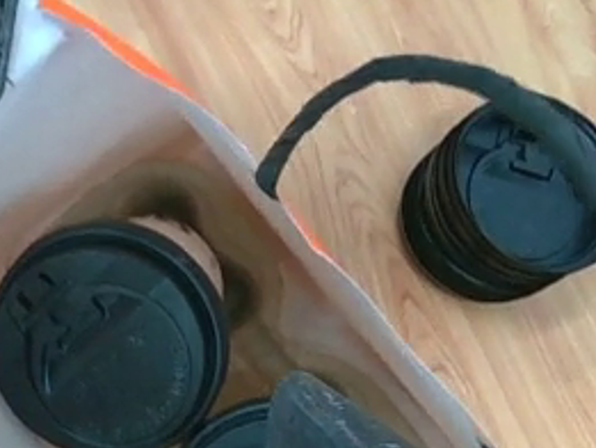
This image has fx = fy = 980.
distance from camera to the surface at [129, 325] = 13 inches
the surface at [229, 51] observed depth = 22 inches
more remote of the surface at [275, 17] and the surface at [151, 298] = the surface at [275, 17]
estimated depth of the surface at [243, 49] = 22 inches
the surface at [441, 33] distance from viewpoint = 24 inches
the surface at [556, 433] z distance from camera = 21 inches
